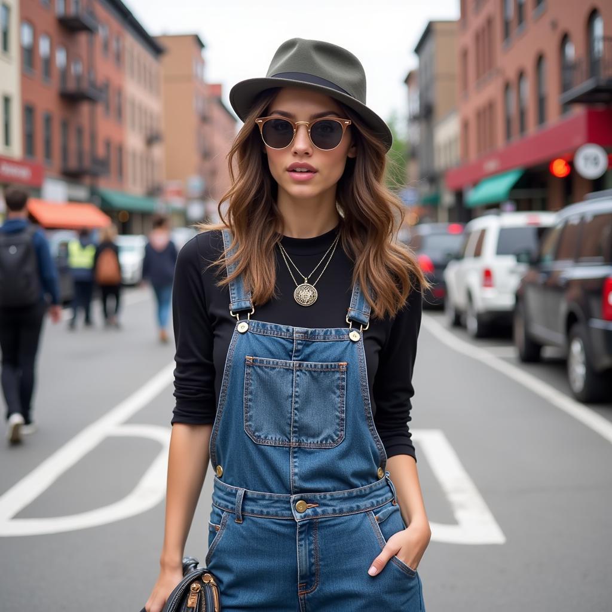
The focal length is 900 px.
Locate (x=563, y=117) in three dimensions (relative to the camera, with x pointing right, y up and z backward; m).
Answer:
(7.59, 5.56, -26.69)

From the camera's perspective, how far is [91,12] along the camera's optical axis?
44.9m

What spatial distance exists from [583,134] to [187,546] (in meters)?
20.1

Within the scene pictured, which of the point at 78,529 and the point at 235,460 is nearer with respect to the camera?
the point at 235,460

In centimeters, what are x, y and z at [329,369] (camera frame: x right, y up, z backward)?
(5, -14, -199)

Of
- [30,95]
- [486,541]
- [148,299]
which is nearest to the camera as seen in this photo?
[486,541]

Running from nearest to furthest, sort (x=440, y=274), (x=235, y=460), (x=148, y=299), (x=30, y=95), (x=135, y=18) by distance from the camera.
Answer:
(x=235, y=460) < (x=440, y=274) < (x=148, y=299) < (x=30, y=95) < (x=135, y=18)

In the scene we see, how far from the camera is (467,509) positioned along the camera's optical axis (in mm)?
5219

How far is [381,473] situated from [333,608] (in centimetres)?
32

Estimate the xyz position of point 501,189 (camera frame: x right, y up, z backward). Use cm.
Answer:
(661, 392, -3053)

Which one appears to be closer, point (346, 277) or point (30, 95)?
point (346, 277)

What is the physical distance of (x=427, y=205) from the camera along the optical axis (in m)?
60.3

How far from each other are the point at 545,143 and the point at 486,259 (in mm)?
13289

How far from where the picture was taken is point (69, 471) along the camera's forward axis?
6.17 meters

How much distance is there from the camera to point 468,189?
40750 mm

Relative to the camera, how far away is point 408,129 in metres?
76.6

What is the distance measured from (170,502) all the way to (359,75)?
110 cm

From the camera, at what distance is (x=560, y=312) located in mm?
9547

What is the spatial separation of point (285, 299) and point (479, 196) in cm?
3248

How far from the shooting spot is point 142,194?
61.4 m

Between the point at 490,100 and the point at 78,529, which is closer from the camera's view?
the point at 78,529

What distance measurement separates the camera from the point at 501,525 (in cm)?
491

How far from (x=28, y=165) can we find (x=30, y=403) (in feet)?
90.5
